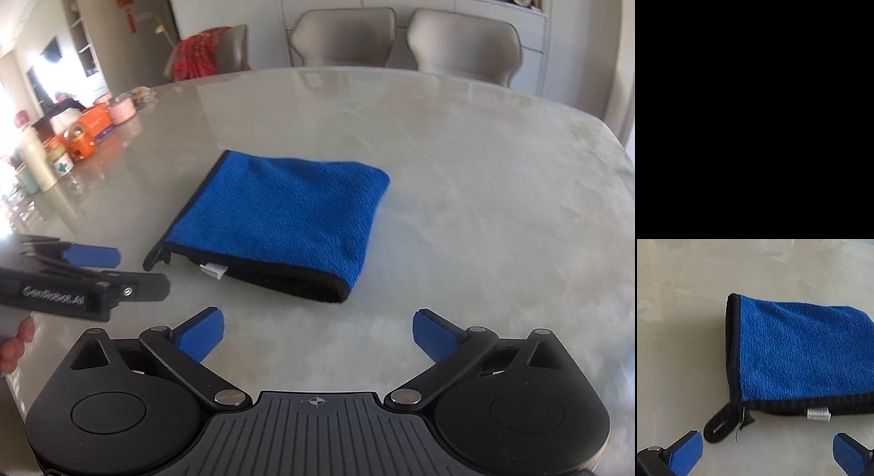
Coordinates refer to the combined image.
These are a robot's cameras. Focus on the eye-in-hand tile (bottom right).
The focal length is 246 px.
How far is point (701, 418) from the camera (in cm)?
20.3
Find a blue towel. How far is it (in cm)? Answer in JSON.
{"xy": [816, 351], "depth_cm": 24.6}
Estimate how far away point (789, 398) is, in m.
0.205
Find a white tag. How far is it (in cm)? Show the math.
Pixel: (818, 414)
Opposite edges: (806, 414), (831, 414)
Size in pixels = 831 − 806 = 25 px
Physical size ≈ 2.2 cm
Depth = focal length × physical size ÷ size in pixels = 246 × 2.2 ÷ 25 = 21.6 cm
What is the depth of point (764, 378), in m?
0.211
